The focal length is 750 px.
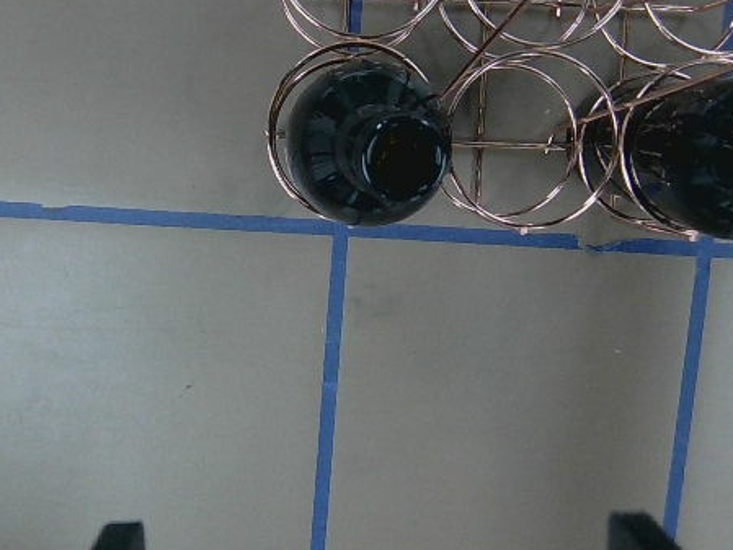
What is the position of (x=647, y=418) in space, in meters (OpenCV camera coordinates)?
(0.187, 0.096, 0.519)

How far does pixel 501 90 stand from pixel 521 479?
0.257 m

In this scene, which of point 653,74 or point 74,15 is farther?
point 653,74

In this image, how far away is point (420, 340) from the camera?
1.635ft

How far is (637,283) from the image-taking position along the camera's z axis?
1.654ft

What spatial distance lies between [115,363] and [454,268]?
229mm

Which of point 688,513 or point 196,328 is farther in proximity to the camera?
point 688,513

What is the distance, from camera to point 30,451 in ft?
1.602

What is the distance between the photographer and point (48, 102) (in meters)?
0.455

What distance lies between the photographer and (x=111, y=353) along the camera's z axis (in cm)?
48.3

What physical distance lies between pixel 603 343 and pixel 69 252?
352 mm

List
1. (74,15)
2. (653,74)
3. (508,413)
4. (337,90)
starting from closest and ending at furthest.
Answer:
(337,90)
(74,15)
(653,74)
(508,413)

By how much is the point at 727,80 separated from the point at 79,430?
16.66 inches

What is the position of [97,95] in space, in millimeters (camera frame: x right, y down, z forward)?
(-168, -112, 458)

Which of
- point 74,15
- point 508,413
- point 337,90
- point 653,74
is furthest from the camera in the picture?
point 508,413

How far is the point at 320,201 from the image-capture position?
0.308m

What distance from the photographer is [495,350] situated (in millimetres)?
503

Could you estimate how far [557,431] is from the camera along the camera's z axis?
515 mm

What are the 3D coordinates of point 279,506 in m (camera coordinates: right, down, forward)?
(-0.058, 0.155, 0.508)

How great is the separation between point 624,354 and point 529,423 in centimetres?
7.7

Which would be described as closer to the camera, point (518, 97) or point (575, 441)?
point (518, 97)

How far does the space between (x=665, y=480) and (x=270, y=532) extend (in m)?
0.269

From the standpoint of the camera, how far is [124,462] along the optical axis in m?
0.495
